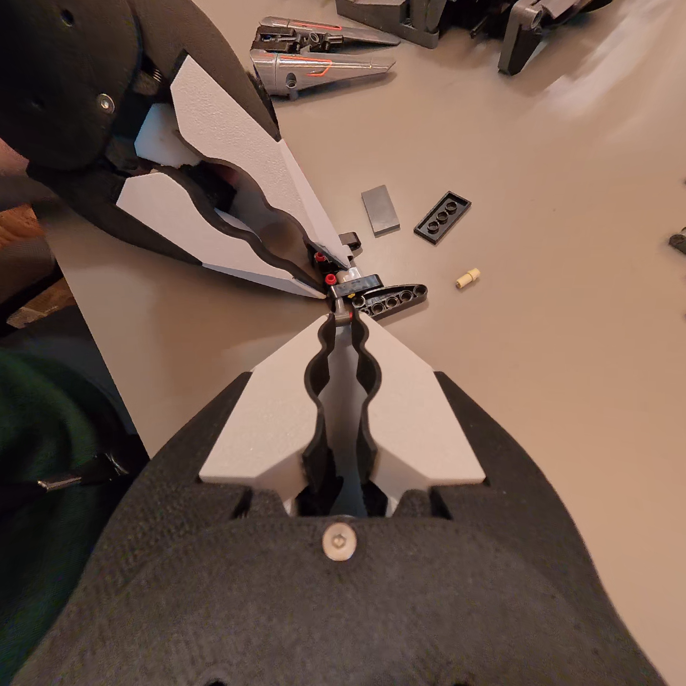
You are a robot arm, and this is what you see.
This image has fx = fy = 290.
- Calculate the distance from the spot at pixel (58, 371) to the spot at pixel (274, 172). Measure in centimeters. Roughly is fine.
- 25 centimeters
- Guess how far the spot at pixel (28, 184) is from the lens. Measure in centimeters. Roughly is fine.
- 21 centimeters
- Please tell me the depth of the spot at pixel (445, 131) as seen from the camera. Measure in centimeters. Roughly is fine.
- 19 centimeters
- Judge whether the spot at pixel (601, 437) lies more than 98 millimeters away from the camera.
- Yes
